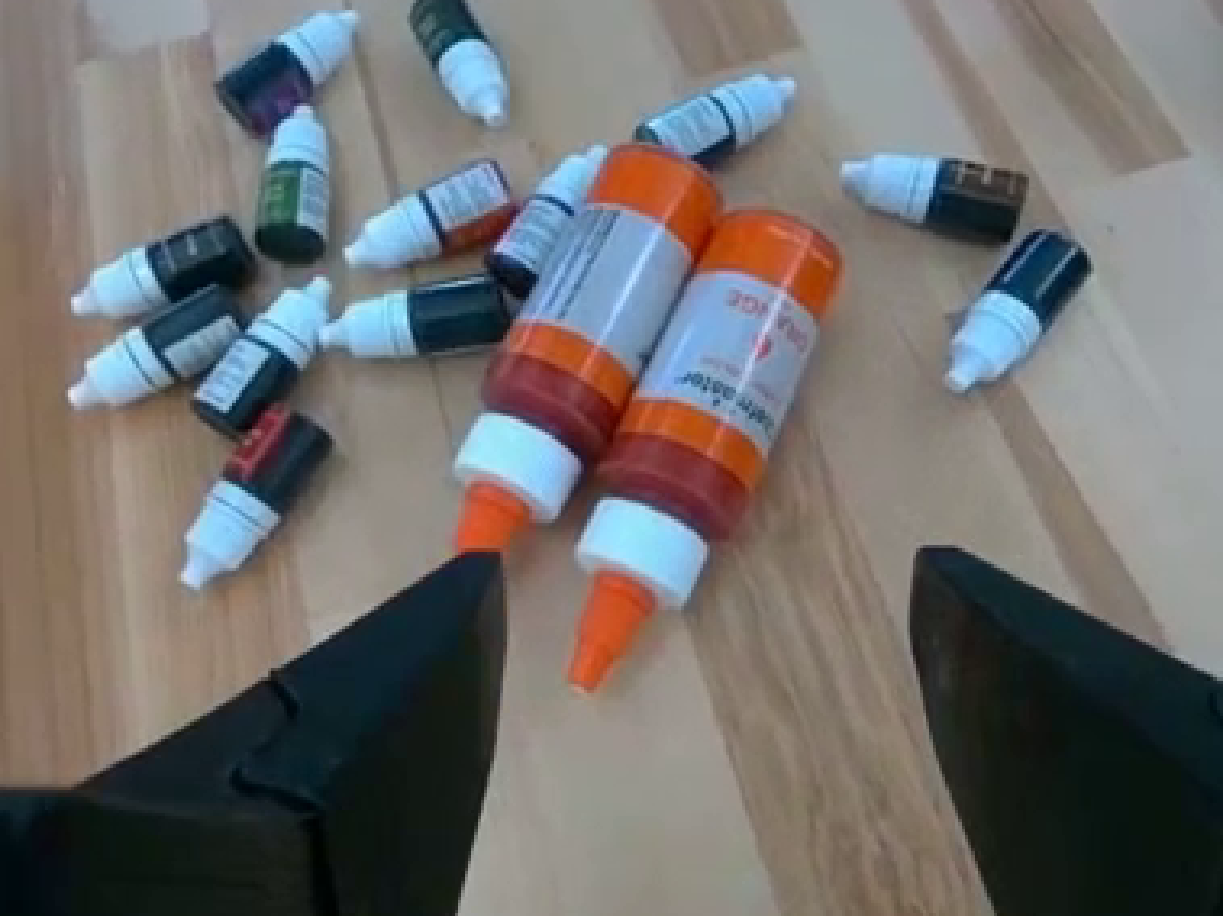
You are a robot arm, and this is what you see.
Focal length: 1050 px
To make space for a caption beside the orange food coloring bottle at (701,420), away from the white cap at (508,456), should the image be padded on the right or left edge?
right
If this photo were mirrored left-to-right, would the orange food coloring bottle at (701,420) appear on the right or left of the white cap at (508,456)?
left
